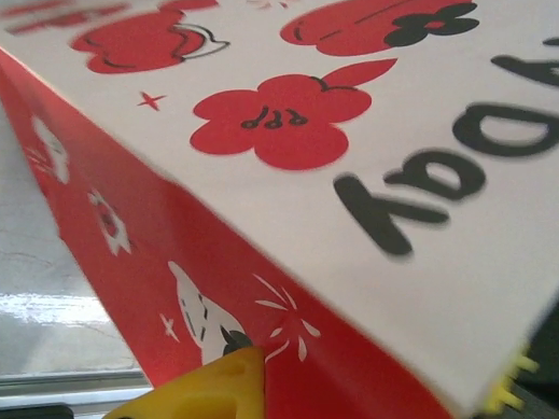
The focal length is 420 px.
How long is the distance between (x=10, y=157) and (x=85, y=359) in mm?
150

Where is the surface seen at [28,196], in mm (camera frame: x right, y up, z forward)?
(-162, 8, 265)

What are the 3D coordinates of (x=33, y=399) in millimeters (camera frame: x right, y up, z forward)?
(-171, -133, 285)

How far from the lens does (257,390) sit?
2.77 inches

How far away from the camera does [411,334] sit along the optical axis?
2.07 inches

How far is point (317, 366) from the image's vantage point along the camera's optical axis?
0.066 m

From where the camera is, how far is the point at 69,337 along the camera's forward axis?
29.1cm

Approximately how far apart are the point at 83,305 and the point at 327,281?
281 millimetres

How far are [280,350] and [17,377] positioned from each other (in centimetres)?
28.4

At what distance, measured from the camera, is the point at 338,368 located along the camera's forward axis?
0.062 metres

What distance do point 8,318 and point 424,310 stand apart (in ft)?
0.978

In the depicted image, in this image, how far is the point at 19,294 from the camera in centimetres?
27.1

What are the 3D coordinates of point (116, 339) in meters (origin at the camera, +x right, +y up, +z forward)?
(-0.121, -0.097, 0.308)

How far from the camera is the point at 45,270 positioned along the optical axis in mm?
277

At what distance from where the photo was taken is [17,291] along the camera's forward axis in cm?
27.0

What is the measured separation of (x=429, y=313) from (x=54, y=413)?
0.326 m

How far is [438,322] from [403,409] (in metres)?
0.012

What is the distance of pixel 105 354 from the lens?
1.002 ft
